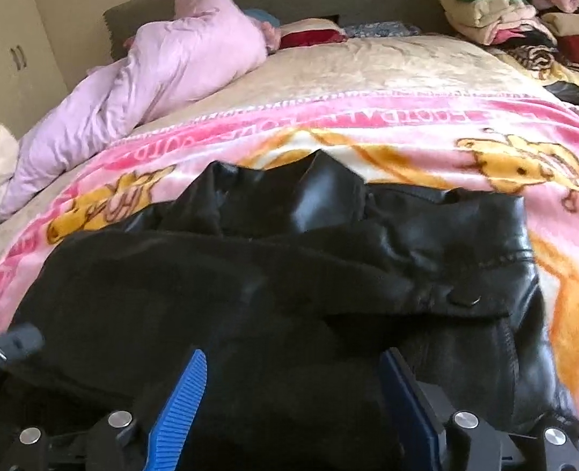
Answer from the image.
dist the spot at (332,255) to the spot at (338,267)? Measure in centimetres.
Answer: 1.6
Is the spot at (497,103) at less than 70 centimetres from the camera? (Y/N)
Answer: Y
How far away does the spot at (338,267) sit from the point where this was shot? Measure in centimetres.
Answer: 19.0
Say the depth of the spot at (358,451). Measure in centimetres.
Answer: 13.1
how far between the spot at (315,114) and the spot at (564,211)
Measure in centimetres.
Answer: 39.1
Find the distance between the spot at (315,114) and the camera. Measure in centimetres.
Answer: 51.0
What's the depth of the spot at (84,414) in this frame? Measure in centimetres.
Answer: 15.8
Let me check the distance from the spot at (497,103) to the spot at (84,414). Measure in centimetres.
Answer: 69.9
